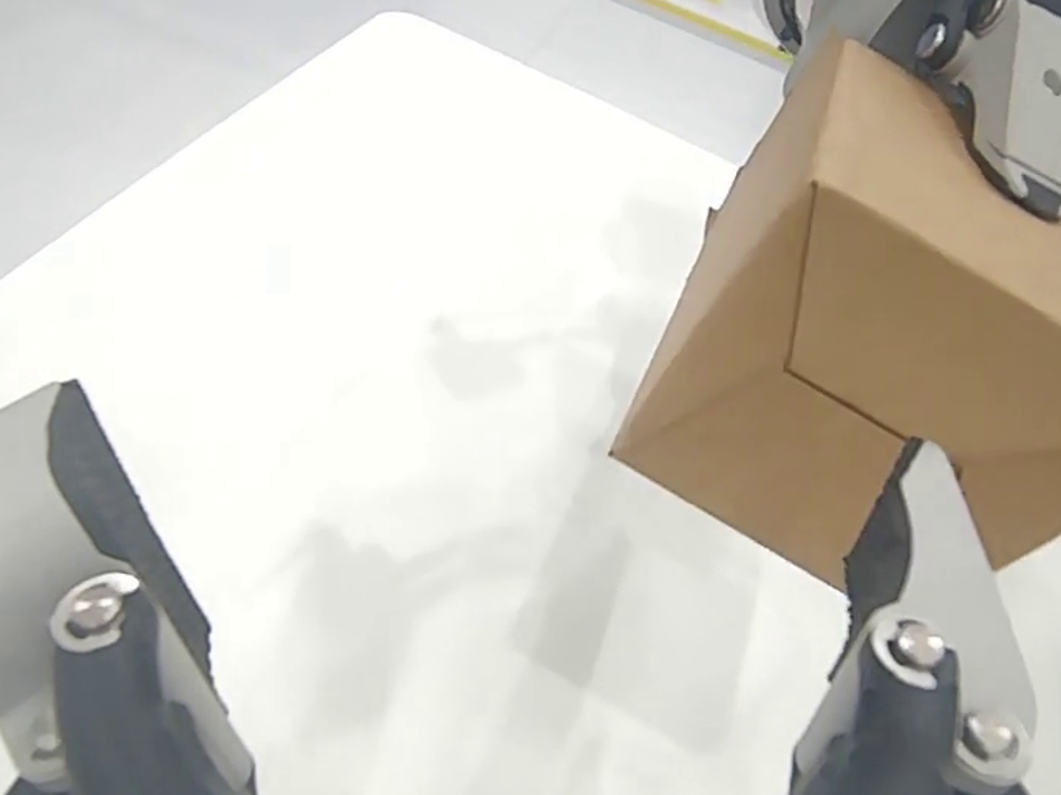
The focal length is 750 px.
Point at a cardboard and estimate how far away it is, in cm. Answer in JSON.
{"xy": [868, 299], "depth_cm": 12.4}
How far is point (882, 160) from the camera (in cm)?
12.9
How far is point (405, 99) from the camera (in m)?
0.502
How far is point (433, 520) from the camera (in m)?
0.297
